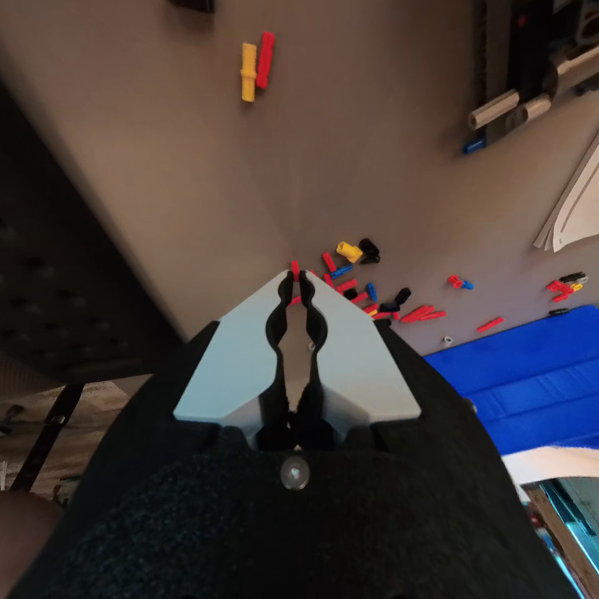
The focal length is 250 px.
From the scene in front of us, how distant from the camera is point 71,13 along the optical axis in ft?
0.268

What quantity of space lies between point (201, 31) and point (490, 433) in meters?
0.303

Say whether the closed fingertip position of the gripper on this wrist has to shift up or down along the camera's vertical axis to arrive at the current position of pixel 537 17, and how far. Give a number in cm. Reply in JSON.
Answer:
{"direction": "up", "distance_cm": 8.2}

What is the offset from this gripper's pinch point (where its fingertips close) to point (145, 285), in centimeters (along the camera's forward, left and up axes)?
(0.9, 9.8, -0.6)

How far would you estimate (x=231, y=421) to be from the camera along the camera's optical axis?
0.064 m

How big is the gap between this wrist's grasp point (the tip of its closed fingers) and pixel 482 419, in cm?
20.6

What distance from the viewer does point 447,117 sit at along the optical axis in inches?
4.63

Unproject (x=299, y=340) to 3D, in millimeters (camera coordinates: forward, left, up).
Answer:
(227, 0, -37)

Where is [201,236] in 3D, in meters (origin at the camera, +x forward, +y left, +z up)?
(0.143, 0.056, 0.036)

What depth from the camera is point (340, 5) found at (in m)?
0.089

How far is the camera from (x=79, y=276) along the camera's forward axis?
0.129 meters

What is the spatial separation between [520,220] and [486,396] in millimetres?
153

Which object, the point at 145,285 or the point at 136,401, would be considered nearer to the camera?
the point at 136,401

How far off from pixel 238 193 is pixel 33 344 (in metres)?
0.158

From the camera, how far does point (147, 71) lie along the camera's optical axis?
0.307 ft

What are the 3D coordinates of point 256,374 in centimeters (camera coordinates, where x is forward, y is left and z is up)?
(7.5, 1.3, -2.2)

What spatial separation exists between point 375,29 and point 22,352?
0.830 ft

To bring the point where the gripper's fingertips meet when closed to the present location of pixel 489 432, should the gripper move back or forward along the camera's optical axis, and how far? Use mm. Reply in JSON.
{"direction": "forward", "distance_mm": 53}

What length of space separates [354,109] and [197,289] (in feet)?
0.439

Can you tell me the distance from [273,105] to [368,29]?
4.3 centimetres

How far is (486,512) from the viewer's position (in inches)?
1.86

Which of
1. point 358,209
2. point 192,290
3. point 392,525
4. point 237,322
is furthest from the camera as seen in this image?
point 192,290

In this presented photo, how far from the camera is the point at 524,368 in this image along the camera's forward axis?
230 millimetres

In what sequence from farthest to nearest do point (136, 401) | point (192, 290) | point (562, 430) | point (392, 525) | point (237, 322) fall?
point (562, 430), point (192, 290), point (237, 322), point (136, 401), point (392, 525)

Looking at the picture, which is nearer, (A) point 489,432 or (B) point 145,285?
(B) point 145,285

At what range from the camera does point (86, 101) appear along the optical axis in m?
0.097

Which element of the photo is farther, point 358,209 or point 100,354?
point 100,354
